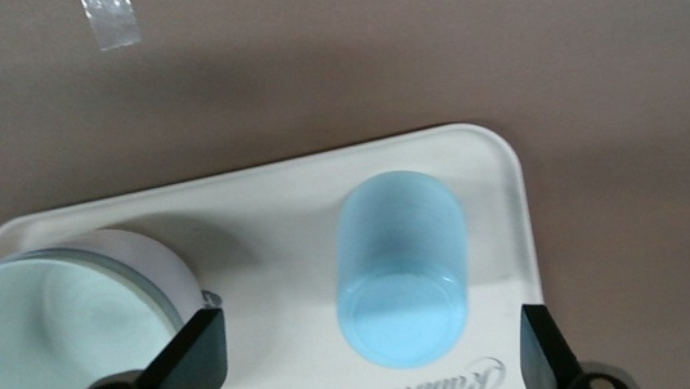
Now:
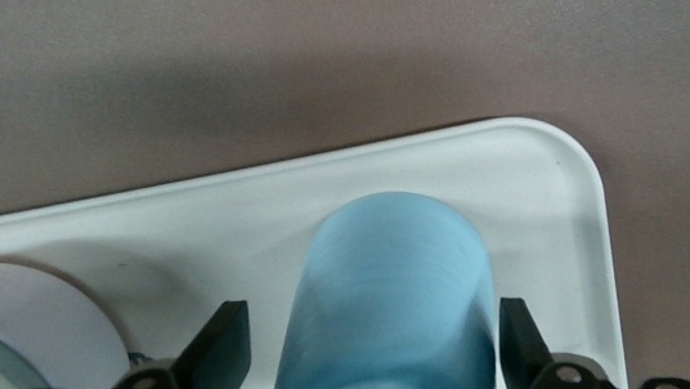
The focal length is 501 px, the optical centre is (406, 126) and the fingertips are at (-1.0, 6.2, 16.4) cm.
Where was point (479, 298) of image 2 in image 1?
[458, 233]
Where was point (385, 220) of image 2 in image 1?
[395, 189]
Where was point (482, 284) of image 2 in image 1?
[458, 226]
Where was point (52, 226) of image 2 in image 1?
[150, 202]
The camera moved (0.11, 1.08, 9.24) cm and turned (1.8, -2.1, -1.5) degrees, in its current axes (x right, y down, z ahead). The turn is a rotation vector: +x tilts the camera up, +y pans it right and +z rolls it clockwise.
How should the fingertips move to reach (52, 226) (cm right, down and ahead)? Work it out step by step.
Same point in image 1: (150, 202)
Lens distortion: small
Without the rotation = (150, 202) rotated by (-1.8, 2.1, 1.5) degrees = (169, 210)
Disparity in x = 169 - 52 = 117 px
Pixels from centre = 169 - 406 = -237 px
Depth = (focal length * move right - pixels from centre * move ahead) / disparity = (501 * 0.11 - (-237) * 9.24) / 117 = (55.11 - (-2189.88)) / 117 = 2244.99 / 117 = 19.2 cm
Right of the camera ≈ -13.8 cm
Down from the camera ≈ 3.9 cm
Offset = (right, down, depth) - fingertips = (-13.8, 3.9, 19.2) - (-1.0, 6.2, 16.4) = (-12.8, -2.3, 2.8) cm
Between the fingers? no
